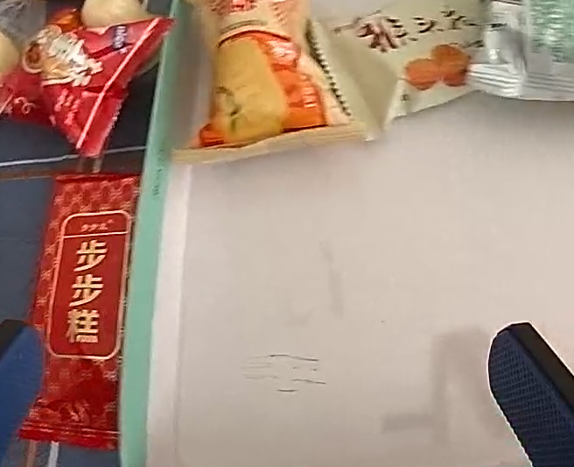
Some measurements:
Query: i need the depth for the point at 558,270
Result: About 17.5 centimetres.
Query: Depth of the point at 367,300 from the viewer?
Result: About 18.5 centimetres.
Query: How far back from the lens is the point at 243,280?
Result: About 19.7 centimetres.
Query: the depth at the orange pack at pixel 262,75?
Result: About 18.7 centimetres.
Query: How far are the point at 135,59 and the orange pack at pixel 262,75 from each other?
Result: About 6.6 centimetres.
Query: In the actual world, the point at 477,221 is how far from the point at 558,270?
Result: About 3.6 centimetres.
